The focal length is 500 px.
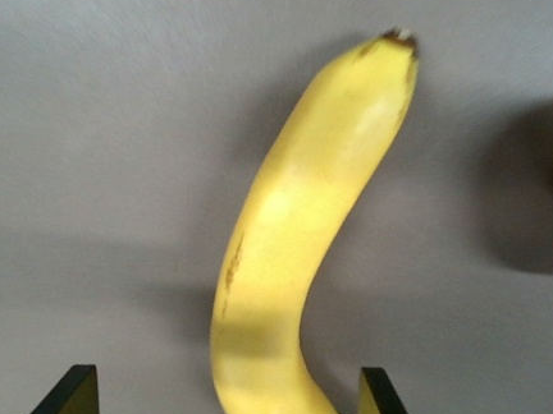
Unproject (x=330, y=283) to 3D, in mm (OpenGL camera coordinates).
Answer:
(24, -34, -223)

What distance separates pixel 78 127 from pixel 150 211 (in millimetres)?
46

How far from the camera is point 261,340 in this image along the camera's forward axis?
0.19 metres

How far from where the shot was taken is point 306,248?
18.0 cm

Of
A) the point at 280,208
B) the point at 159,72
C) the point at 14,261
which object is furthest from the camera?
the point at 14,261

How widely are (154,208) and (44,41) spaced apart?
0.265 feet

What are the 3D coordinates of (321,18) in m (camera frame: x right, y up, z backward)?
(0.017, 0.073, -0.193)

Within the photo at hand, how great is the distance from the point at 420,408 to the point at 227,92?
17.4cm

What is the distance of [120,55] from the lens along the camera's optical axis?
0.20 metres

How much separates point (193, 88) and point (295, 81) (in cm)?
4.1

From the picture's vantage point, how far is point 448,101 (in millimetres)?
200

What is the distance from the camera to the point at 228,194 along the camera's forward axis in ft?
0.70

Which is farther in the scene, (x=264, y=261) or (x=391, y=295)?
(x=391, y=295)

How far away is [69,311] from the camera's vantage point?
22.8cm

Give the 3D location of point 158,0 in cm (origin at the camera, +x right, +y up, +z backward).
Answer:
(-4.6, 8.0, -19.1)

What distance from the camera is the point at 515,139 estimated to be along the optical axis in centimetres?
20.4

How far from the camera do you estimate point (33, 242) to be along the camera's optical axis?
21.9 centimetres

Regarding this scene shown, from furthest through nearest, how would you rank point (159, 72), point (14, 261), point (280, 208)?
point (14, 261)
point (159, 72)
point (280, 208)

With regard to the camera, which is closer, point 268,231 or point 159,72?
point 268,231

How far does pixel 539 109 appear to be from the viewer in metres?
0.20

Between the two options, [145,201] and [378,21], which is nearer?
[378,21]

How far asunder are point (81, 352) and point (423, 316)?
162 millimetres

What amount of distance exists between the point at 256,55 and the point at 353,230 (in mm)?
84
